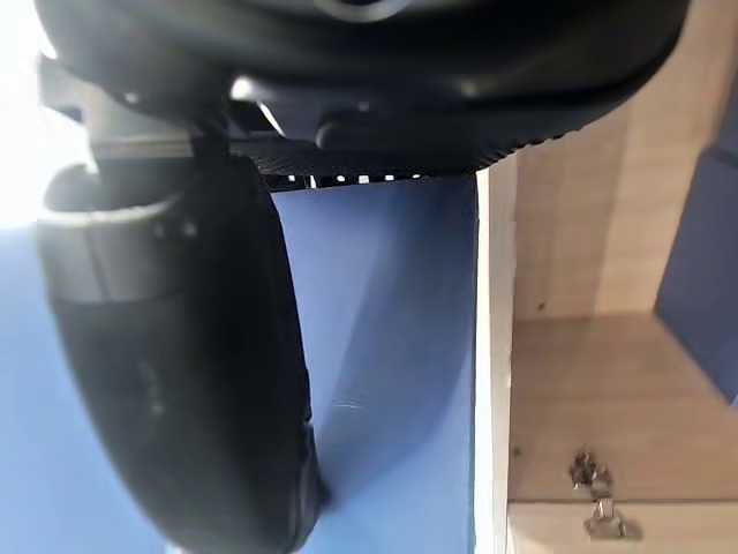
[INFO] distance camera to the spot at (59, 440): 15.0 centimeters
[INFO] closest between the spot at (660, 227) and the spot at (66, 534): the spot at (66, 534)
[INFO] the spot at (162, 519) depth value: 6.6 centimeters
[INFO] the spot at (456, 208) distance to camera: 12.3 centimeters
[INFO] the spot at (427, 330) range from camera: 10.5 centimeters
[INFO] distance between the spot at (59, 440) and the spot at (88, 500): 4.0 centimeters
[INFO] depth to the spot at (88, 500): 12.8 centimeters
